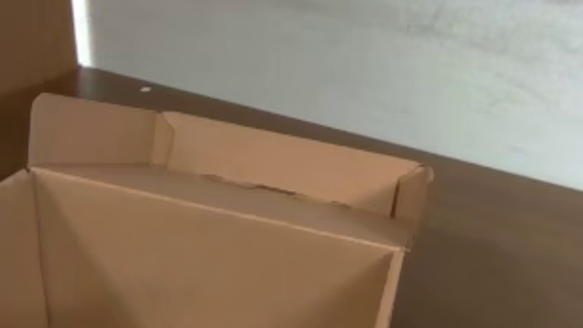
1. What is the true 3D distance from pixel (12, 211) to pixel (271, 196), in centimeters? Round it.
15 centimetres.
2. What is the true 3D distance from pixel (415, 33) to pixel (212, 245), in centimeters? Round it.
38 centimetres.
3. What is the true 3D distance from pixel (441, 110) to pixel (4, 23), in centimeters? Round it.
46 centimetres.
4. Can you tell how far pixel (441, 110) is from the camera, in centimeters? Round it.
62 centimetres.
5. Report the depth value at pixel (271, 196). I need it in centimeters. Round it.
40 centimetres.
